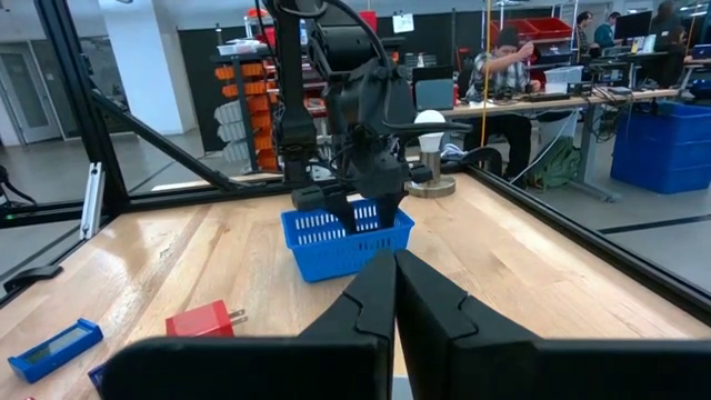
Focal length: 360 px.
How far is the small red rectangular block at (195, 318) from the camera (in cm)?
36.0
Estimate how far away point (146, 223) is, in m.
0.661
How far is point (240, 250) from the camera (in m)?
0.534
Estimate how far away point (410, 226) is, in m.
0.440
